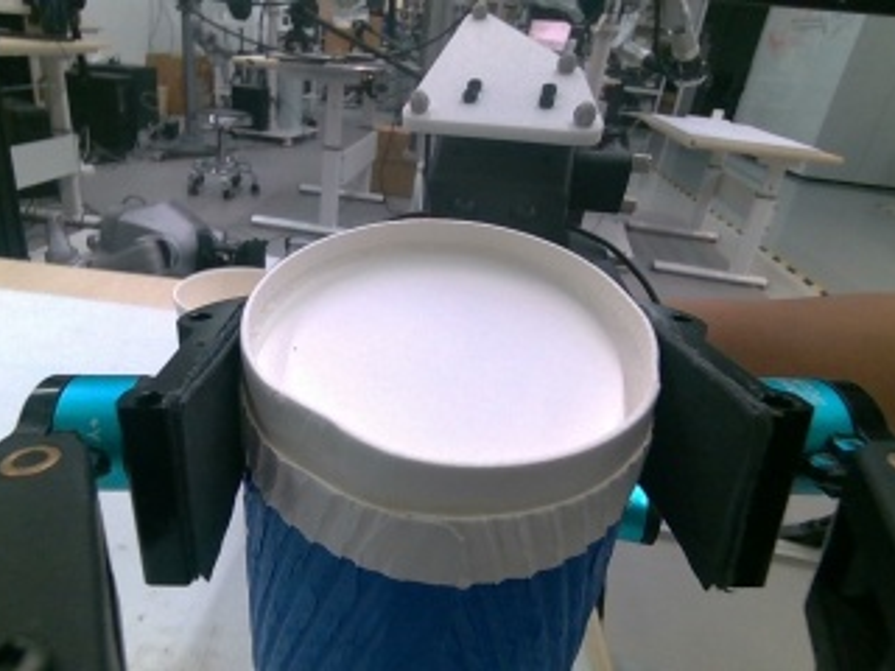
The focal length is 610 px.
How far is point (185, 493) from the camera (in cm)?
7.5
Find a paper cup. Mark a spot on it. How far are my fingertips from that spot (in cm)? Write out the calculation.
Where the fingertips would meet: at (429, 375), depth ≈ 11.4 cm
Paper cup: at (448, 350), depth ≈ 9.1 cm
Forward = object depth − fingertip depth = 9.1 − 11.4 = -2.3 cm
Right of the fingertips ≈ 0.1 cm
Down from the fingertips ≈ -0.5 cm
Distance = √(forward² + right² + down²) = √((-2.3)² + 0.1² + (-0.5)²) = 2.4 cm
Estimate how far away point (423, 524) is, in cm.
6.8
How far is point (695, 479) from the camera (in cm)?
8.3
